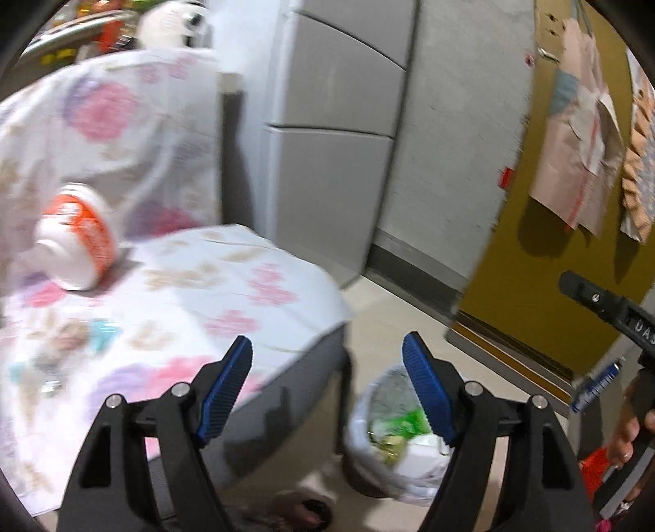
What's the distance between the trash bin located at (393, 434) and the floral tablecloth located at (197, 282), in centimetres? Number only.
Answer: 48.0
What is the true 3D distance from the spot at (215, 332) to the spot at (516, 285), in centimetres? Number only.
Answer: 89.4
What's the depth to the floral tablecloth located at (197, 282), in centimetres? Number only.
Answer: 26.4
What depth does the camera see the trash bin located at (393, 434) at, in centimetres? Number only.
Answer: 45.1
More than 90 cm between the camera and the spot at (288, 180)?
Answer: no
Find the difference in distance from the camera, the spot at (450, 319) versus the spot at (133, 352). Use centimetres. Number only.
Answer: 79.9
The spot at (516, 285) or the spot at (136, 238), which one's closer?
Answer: spot at (136, 238)
